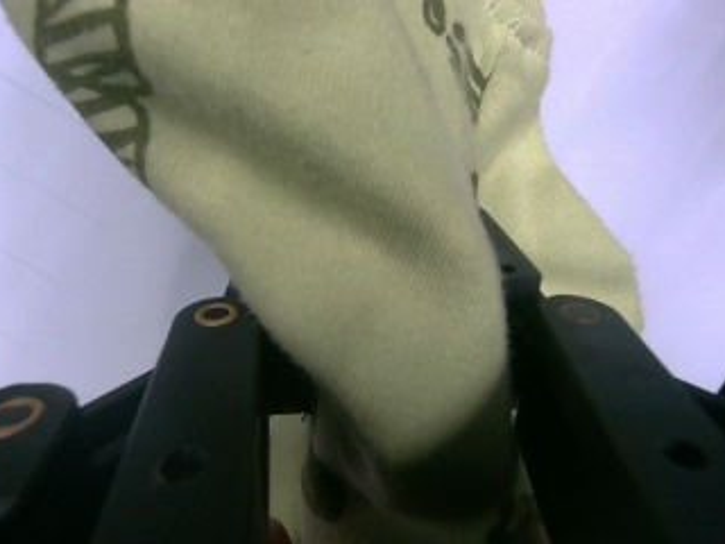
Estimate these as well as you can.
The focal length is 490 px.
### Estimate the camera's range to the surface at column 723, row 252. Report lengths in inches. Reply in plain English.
The surface at column 723, row 252 lies at roughly 9.1 inches from the camera.

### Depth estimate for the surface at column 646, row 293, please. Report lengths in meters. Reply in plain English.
The z-distance from the camera to the surface at column 646, row 293 is 0.229 meters.

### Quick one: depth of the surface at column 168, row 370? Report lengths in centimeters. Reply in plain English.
The surface at column 168, row 370 appears at a camera distance of 6.6 centimeters.

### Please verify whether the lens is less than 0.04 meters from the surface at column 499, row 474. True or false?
false

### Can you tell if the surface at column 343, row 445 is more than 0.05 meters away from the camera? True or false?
true

